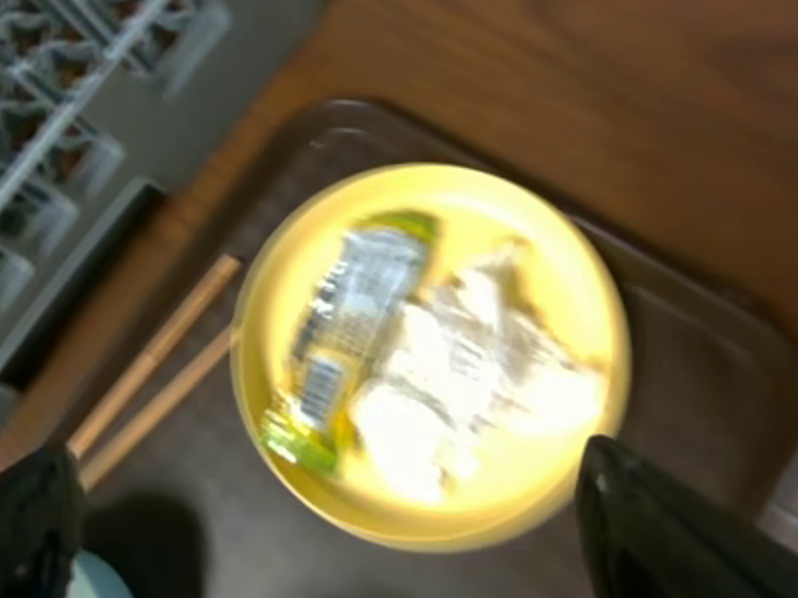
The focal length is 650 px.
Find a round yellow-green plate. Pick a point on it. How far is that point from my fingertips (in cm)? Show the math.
Where the fingertips would meet: at (314, 497), depth ≈ 9.5 cm
Round yellow-green plate: at (489, 213), depth ≈ 32.9 cm
Forward = object depth − fingertip depth = 32.9 − 9.5 = 23.4 cm
Right of the fingertips ≈ 8.8 cm
Down from the fingertips ≈ -5.8 cm
Distance = √(forward² + right² + down²) = √(23.4² + 8.8² + (-5.8)²) = 25.7 cm
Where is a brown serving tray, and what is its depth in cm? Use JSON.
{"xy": [245, 561], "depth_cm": 32.4}
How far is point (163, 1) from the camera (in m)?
0.321
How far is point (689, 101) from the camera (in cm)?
33.3
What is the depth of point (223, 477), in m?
0.340
